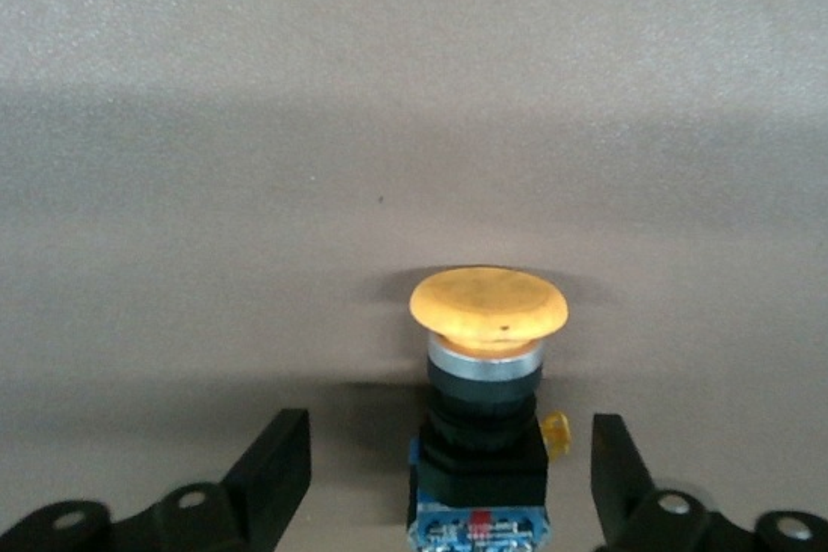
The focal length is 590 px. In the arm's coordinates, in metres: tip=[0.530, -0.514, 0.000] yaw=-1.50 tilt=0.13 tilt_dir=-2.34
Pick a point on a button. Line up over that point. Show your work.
Button: at (483, 426)
Spot straight below the gripper: (450, 455)
Offset right in the image: about 0.008 m
Offset up in the image: about 0.018 m
Image right, in the arm's axes = (cos(yaw), sin(yaw)) = (cos(-1.50), sin(-1.50)) = (0.071, -0.997)
Image up, in the arm's axes = (-sin(yaw), cos(yaw)) = (0.997, 0.071)
Move = offset right * image right + offset up * image up = 0.008 * (0.071, -0.997) + 0.018 * (0.997, 0.071) = (0.019, -0.007) m
New position = tip + move = (0.530, -0.514) + (0.019, -0.007) = (0.549, -0.521) m
Distance to move = sqrt(0.019^2 + (-0.007)^2) = 0.02025 m
Already lined up (within 0.02 m)? 0.02025 >= 0.02, so no
